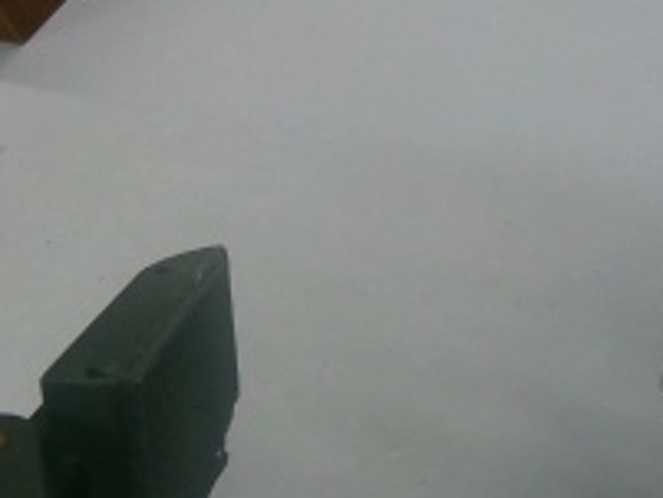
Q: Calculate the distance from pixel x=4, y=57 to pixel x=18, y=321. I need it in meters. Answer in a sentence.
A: My estimate is 0.09 meters.
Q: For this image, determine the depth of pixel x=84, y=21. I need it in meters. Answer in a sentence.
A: The depth is 0.21 meters.
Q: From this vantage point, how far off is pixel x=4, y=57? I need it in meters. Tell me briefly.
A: Close to 0.20 meters.
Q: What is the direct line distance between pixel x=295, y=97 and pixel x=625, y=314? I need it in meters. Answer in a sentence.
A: I'd say 0.09 meters.
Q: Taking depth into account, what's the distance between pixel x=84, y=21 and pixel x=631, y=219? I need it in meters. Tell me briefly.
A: Roughly 0.16 meters in a straight line.
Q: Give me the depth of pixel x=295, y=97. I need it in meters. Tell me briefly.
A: About 0.18 meters.
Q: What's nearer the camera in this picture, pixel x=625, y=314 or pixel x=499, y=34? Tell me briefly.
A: Pixel x=625, y=314, it seems.
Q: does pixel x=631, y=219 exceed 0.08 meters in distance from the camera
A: Yes.
